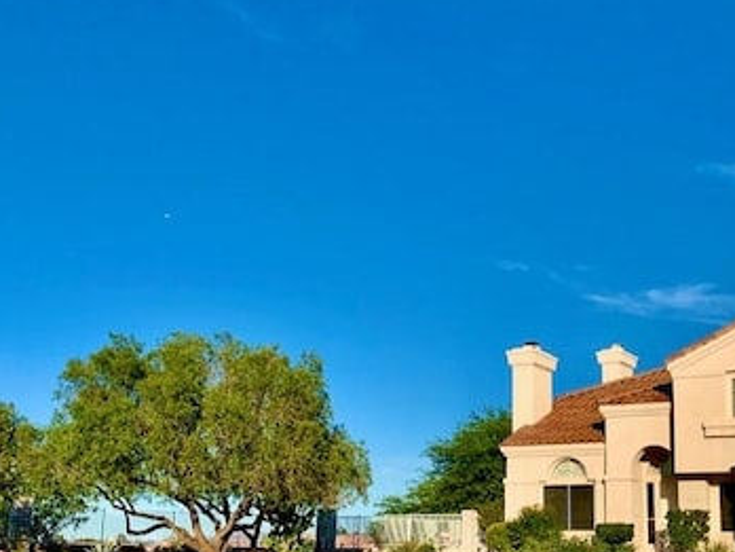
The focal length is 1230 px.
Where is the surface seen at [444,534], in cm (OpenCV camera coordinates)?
(246, 819, 3931)

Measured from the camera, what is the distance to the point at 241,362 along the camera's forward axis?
40.0 meters

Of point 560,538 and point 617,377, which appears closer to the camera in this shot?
point 560,538

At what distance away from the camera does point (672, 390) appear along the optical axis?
120ft

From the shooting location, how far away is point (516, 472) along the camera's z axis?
40.8 meters

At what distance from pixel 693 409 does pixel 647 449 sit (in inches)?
101

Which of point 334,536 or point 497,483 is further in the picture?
point 497,483

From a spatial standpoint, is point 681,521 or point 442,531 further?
point 442,531

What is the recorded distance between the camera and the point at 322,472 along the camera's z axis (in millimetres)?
40091

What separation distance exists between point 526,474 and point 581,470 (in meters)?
1.98

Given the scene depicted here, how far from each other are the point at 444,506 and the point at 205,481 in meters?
24.1

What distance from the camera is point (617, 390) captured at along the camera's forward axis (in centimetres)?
4296

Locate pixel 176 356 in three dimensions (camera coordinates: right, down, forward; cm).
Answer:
(-609, 257, 4041)

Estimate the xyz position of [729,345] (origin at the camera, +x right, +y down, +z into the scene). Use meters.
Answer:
(10.53, 2.04, 35.19)

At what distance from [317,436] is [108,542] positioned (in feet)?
26.7

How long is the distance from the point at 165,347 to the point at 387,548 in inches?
384

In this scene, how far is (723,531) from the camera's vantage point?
35.0 meters

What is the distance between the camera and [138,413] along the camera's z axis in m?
39.9

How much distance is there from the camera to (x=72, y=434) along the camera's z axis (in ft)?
130

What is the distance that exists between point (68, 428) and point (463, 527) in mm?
12847

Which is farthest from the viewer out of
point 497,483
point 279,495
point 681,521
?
point 497,483

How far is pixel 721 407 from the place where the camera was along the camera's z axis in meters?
35.0

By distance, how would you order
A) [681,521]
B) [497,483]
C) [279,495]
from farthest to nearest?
[497,483]
[279,495]
[681,521]
